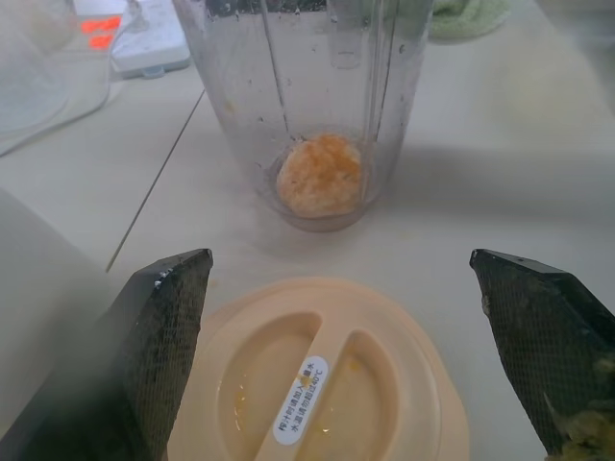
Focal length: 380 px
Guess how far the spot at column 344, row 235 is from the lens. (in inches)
Approx. 9.9 in.

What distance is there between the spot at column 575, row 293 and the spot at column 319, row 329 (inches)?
Approx. 5.0 in.

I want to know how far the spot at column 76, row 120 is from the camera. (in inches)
Approx. 15.2 in.

